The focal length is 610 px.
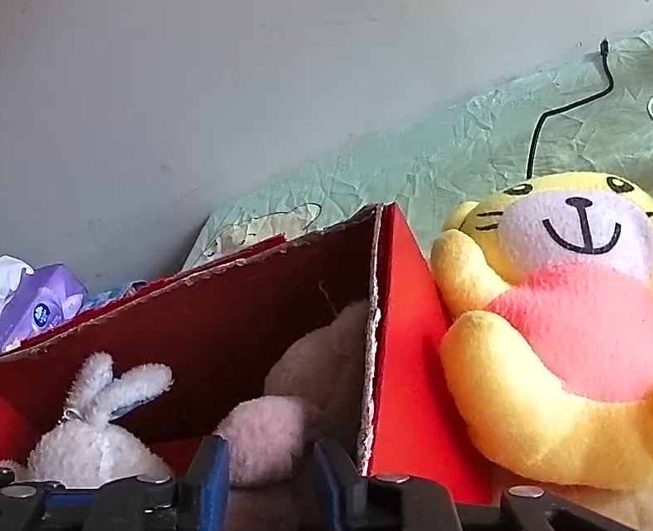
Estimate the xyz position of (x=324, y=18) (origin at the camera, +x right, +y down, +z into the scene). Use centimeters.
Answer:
(0.1, -24.9, 58.6)

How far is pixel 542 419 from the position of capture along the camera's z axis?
0.203m

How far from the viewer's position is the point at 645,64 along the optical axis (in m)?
0.489

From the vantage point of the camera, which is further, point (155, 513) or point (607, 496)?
point (607, 496)

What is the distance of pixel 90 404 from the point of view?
0.852 ft

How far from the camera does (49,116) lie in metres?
0.672

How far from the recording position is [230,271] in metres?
0.268

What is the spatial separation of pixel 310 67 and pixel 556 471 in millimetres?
502

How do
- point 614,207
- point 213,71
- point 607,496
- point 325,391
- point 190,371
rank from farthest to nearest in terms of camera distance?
point 213,71
point 190,371
point 614,207
point 607,496
point 325,391

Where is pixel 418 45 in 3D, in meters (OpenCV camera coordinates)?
(0.095, -0.223, 0.592)

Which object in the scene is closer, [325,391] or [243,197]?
[325,391]

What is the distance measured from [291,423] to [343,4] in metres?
0.515

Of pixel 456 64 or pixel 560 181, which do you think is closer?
pixel 560 181

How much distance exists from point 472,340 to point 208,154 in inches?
21.27

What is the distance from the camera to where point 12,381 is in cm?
34.0

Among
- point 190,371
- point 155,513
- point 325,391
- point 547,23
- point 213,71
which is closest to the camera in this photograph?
point 155,513

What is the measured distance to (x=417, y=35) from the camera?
1.927 feet

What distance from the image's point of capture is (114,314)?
29.3cm

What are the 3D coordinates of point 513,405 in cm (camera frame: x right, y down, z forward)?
(6.4, 4.7, 20.0)

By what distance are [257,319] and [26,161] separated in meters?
0.576

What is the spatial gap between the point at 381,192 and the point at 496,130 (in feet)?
0.393

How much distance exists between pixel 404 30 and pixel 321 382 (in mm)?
482

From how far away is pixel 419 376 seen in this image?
19.7 cm
